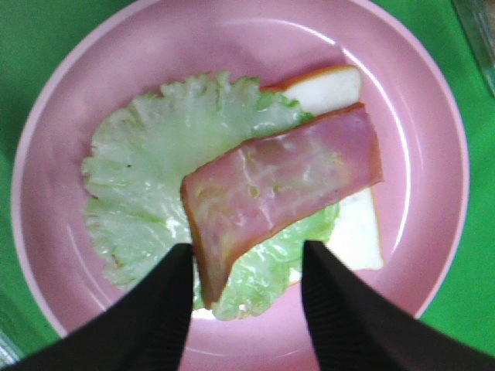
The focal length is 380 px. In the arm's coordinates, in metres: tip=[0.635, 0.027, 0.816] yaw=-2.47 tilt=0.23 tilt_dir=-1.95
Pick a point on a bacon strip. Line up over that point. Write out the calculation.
Bacon strip: pixel (275, 179)
Spot straight below the gripper: (219, 208)
Offset right in the image ≈ 0.023 m
Offset up in the image ≈ 0.015 m
Image right, in the arm's axes = (cos(yaw), sin(yaw)) = (cos(-2.47), sin(-2.47)) = (-0.783, -0.622)
Image up, in the arm's axes = (-sin(yaw), cos(yaw)) = (0.622, -0.783)
Move = offset right × image right + offset up × image up = 0.023 × (-0.783, -0.622) + 0.015 × (0.622, -0.783) = (-0.009, -0.026) m
Goal = tip + move = (0.635, 0.027) + (-0.009, -0.026) = (0.626, 0.001) m
Length of the move = √((-0.009)² + (-0.026)²) = 0.028 m
Lined up to begin with (within 0.02 m)? 0.028 ≥ 0.02, so no
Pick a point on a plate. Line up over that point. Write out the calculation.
Plate: pixel (155, 42)
Spot straight below the gripper: (219, 208)
Offset right in the image ≈ -0.026 m
Offset up in the image ≈ 0.070 m
Image right, in the arm's axes = (cos(yaw), sin(yaw)) = (cos(-2.47), sin(-2.47)) = (-0.783, -0.622)
Image up, in the arm's axes = (-sin(yaw), cos(yaw)) = (0.622, -0.783)
Move = offset right × image right + offset up × image up = -0.026 × (-0.783, -0.622) + 0.070 × (0.622, -0.783) = (0.064, -0.039) m
Goal = tip + move = (0.635, 0.027) + (0.064, -0.039) = (0.699, -0.012) m
Length of the move = √(0.064² + (-0.039)²) = 0.075 m
Lined up to begin with (within 0.02 m)? 0.075 ≥ 0.02, so no
